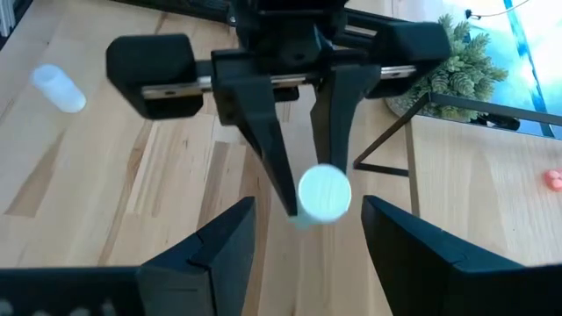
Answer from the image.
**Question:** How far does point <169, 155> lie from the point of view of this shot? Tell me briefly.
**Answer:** 14.8 inches, roughly.

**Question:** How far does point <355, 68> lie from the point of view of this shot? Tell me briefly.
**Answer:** 6.1 inches, roughly.

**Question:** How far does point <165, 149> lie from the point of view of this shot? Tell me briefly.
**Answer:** 14.9 inches, roughly.

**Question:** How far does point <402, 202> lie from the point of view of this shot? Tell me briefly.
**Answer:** 16.0 inches, roughly.

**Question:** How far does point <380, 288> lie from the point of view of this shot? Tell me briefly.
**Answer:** 13.9 inches, roughly.

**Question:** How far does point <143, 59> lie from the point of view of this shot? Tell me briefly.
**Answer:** 5.1 inches, roughly.

